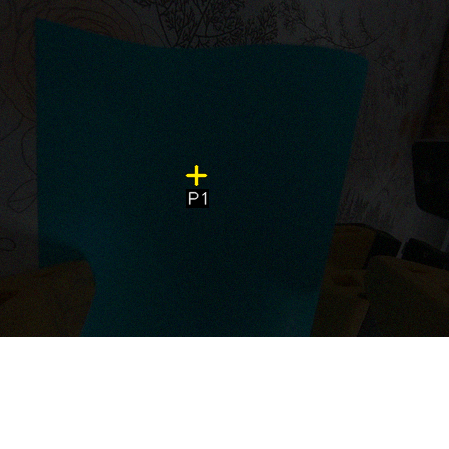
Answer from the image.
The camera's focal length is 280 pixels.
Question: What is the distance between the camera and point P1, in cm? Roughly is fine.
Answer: approximately 10 cm

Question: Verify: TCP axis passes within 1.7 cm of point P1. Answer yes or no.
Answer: no

